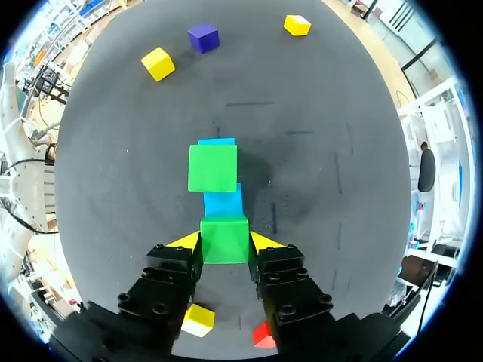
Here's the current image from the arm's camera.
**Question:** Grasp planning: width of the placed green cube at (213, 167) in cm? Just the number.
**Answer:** 3.0

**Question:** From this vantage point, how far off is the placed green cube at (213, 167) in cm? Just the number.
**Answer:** 9.7

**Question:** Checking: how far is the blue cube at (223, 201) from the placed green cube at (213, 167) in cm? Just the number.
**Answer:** 3.8

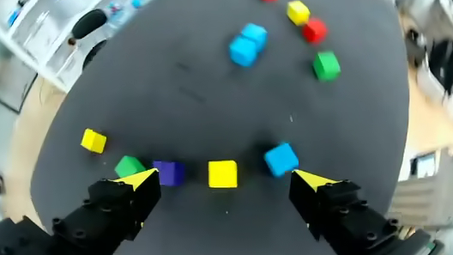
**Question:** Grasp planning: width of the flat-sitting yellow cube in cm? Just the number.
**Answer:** 3.2

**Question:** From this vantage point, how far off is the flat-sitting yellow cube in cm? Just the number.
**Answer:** 19.4

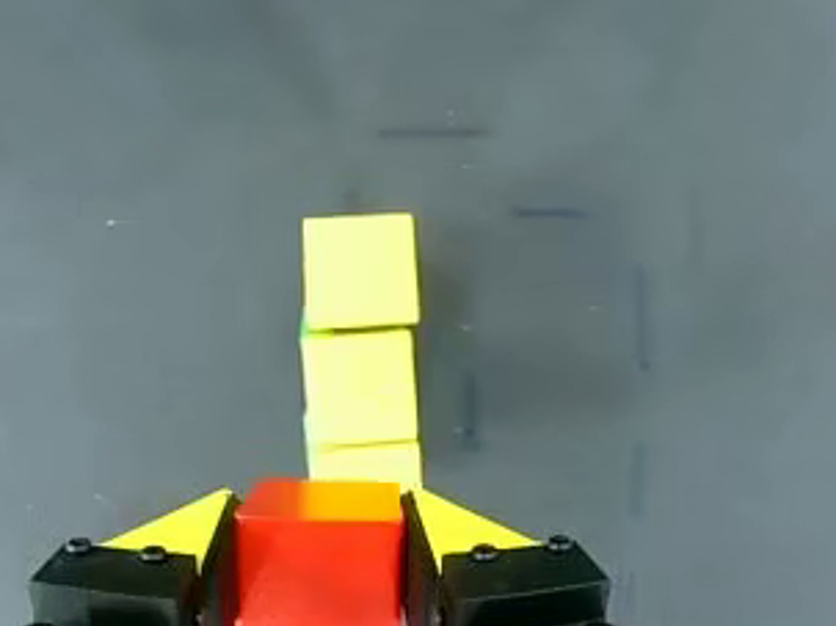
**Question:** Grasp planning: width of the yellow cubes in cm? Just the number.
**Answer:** 3.0

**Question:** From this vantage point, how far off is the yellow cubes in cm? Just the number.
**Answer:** 15.6

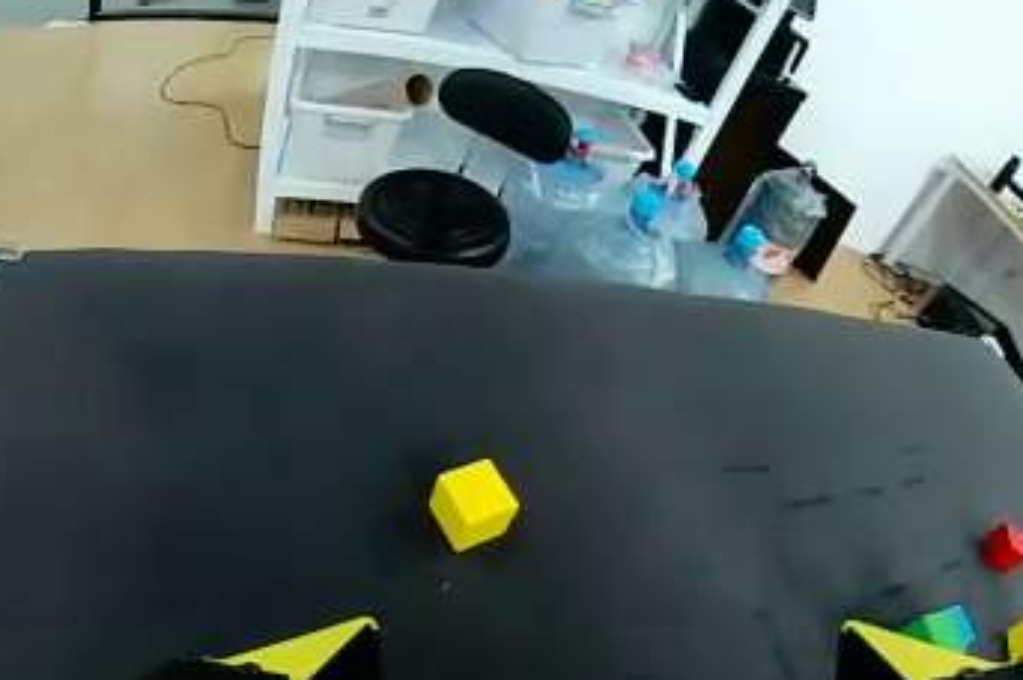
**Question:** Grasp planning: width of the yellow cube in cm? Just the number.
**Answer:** 4.0

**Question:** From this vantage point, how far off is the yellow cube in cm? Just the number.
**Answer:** 29.1

